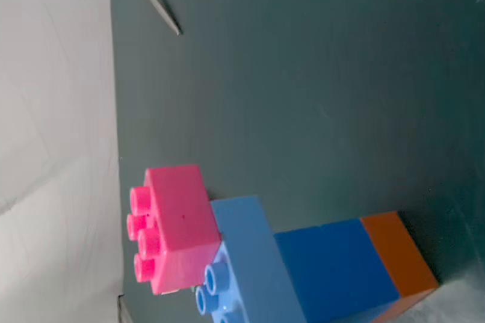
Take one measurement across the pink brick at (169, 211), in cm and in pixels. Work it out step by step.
Physical size ≈ 3.9 cm
Endpoints: (161, 168), (183, 287)
Size in the image = √((183 − 161)² + (287 − 168)²) = 121 px
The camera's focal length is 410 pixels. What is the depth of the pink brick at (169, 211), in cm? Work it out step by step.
Depth = focal length × physical size / size in the image = 410 × 3.9 / 121 = 13.2 cm
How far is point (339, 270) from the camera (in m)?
0.15
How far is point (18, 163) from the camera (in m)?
0.84
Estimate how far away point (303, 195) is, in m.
0.23
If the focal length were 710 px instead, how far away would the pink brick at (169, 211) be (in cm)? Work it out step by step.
Depth = focal length × physical size / size in the image = 710 × 3.9 / 121 = 22.9 cm
